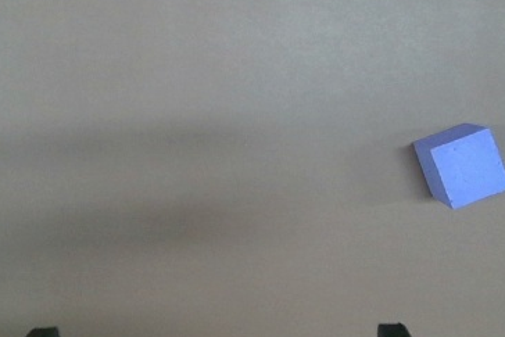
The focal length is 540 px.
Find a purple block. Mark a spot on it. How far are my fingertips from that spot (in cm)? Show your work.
Where the fingertips would meet: at (221, 332), depth ≈ 16.4 cm
Purple block: at (462, 167), depth ≈ 49.3 cm
Ahead = object depth - fingertip depth = 49.3 - 16.4 = 32.9 cm
Right of the fingertips ≈ 20.0 cm
Down from the fingertips ≈ -3.2 cm
Total distance = √(ahead² + right² + down²) = √(32.9² + 20.0² + (-3.2)²) = 38.6 cm
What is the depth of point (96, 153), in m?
0.554
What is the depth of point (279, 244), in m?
0.563
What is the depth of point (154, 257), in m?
0.565
